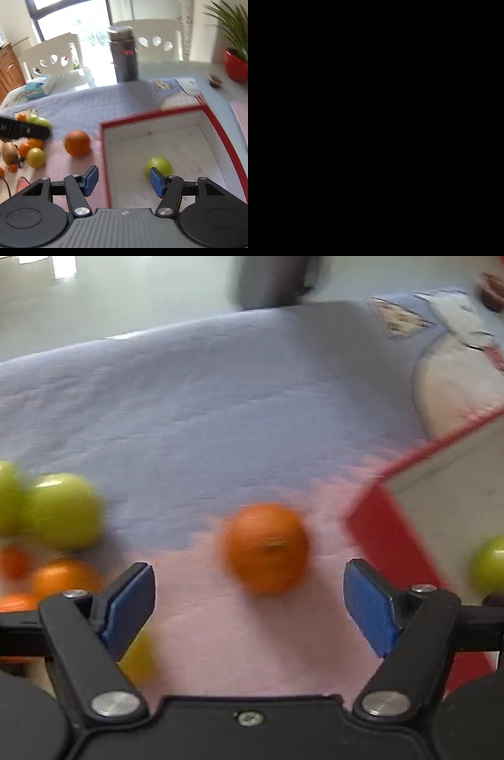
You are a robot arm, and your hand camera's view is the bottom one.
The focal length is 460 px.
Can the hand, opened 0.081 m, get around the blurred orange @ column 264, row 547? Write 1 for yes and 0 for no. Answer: 1
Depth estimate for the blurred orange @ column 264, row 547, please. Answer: About 26.0 cm from the camera.
